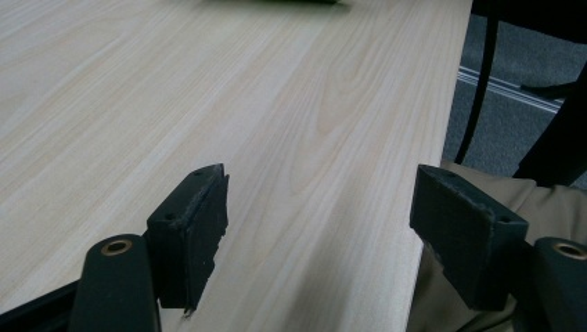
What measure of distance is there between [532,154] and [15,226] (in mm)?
483

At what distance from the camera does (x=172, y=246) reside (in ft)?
0.220

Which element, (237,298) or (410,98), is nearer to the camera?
(237,298)

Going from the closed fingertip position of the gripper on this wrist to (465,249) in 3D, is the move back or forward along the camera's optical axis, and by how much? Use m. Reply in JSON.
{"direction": "back", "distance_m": 0.038}

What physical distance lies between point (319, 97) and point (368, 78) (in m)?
0.041

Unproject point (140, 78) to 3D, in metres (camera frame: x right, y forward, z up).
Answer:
(-0.098, 0.190, 0.056)

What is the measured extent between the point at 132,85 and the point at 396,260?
18.3cm

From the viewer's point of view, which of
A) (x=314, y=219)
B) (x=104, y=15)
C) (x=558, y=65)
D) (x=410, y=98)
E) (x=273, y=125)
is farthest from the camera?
(x=558, y=65)

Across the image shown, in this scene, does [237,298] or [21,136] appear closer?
[237,298]

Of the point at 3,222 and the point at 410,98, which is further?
the point at 410,98

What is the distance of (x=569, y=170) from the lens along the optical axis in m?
0.345

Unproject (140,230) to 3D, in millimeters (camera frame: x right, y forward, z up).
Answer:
(-71, 138, -30)

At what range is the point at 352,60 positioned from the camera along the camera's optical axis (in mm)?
216

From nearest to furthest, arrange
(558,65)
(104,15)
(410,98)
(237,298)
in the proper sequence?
(237,298)
(410,98)
(104,15)
(558,65)

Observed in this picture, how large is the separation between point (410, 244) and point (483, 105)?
120.7 cm

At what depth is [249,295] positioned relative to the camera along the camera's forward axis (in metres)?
0.127

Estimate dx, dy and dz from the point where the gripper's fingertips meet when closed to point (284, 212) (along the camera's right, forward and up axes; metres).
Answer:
(-0.014, 0.036, -0.015)

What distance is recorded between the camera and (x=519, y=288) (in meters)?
0.066

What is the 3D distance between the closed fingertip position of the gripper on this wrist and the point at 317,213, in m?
0.040

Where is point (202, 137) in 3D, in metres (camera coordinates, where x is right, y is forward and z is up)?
(-0.051, 0.170, 0.016)

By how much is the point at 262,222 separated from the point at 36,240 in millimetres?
100

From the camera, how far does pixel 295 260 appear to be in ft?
0.449

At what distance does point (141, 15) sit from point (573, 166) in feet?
1.517

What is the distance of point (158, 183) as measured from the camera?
15.2 cm

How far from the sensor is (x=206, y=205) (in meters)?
0.079

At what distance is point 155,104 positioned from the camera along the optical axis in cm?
17.9

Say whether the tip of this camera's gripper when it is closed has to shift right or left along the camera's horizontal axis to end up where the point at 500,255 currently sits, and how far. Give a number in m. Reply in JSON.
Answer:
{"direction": "right", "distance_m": 0.037}
